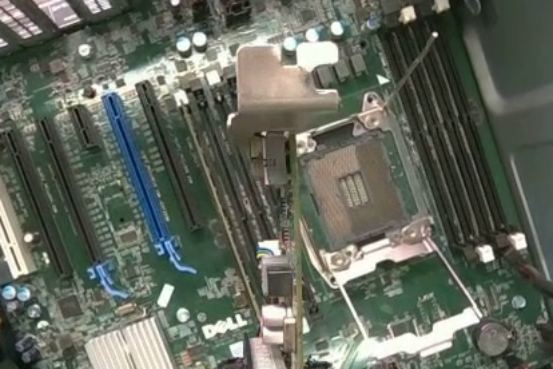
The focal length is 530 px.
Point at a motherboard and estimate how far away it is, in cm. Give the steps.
Pixel: (103, 195)
Edges: (3, 300), (485, 121)
Size in pixels = √((485 - 3)² + (300 - 121)²) = 514 px
Actual size ≈ 30.4 cm
Distance = focal length × actual size / size in pixels = 530 × 30.4 / 514 = 31.3 cm
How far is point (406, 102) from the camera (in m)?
0.310
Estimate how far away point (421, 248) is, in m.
0.306
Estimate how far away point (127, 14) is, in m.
0.305
